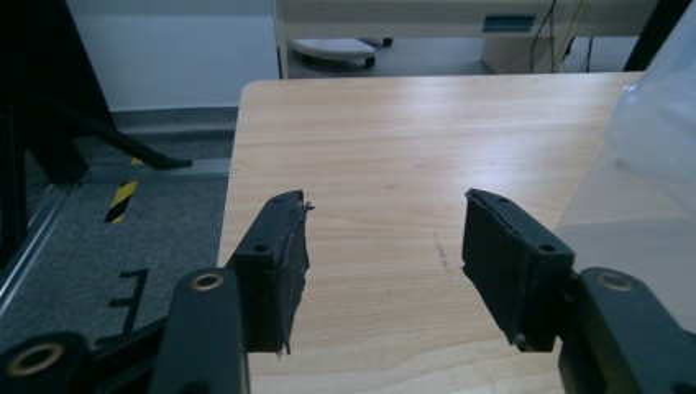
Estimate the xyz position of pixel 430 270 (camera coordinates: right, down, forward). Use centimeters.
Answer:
(5.4, 4.9, 23.6)

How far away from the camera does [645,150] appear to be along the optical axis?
175mm

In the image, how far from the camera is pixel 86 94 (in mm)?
1063

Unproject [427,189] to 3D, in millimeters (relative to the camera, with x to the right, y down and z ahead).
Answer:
(66, -5, 297)

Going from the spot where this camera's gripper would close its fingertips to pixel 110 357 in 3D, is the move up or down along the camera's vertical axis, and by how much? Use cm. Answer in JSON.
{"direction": "down", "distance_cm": 2.0}

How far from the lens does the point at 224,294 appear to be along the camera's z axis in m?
0.06

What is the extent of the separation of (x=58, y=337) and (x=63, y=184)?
1.38m

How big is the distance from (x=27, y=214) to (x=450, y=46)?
216.7 centimetres

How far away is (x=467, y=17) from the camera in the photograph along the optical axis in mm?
1357

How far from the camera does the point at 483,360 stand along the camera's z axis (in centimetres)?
19.3

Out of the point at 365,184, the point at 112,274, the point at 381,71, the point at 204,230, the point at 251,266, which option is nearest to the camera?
the point at 251,266

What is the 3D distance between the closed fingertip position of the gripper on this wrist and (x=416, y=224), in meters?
0.16

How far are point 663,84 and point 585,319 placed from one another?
169 mm

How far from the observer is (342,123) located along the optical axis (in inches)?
14.37

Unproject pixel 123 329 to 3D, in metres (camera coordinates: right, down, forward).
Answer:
(-0.511, 0.302, 0.803)

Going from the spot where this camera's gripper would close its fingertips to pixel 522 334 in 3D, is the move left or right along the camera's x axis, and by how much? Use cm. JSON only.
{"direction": "right", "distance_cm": 2.9}

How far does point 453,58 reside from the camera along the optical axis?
80.50 inches

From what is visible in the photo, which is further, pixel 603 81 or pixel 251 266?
pixel 603 81

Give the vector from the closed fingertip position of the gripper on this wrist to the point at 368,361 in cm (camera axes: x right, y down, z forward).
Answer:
(0.1, 8.1, 7.7)

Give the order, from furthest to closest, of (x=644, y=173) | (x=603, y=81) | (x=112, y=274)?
(x=112, y=274), (x=603, y=81), (x=644, y=173)

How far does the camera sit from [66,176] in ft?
3.63

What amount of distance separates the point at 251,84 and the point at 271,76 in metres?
1.02

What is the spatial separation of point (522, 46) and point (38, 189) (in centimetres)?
201.3

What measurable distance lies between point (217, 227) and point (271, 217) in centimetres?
102.7

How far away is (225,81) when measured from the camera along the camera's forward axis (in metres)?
1.35

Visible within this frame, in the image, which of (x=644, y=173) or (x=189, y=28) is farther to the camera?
(x=189, y=28)
